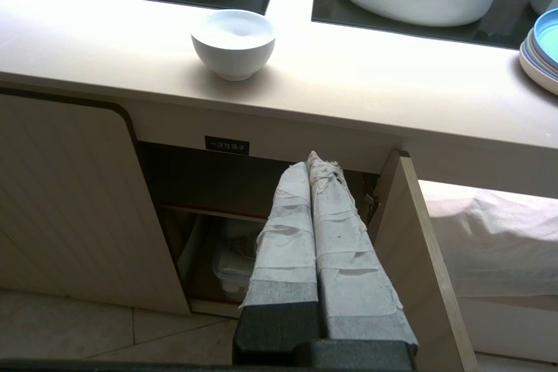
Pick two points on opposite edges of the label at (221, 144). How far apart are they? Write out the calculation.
Physical size ~ 6.7 cm
Opposite edges: (205, 142), (248, 148)
Size in pixels = sqrt((248 - 205)**2 + (148 - 142)**2) = 43 px
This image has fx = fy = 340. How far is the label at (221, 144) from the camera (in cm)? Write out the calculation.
Distance from the camera = focal length * physical size / size in pixels = 340 * 6.7 / 43 = 53.0 cm
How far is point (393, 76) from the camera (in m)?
0.512
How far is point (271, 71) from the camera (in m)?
0.488
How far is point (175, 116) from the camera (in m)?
0.471
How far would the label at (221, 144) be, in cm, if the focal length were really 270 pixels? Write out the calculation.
Distance from the camera = focal length * physical size / size in pixels = 270 * 6.7 / 43 = 42.1 cm
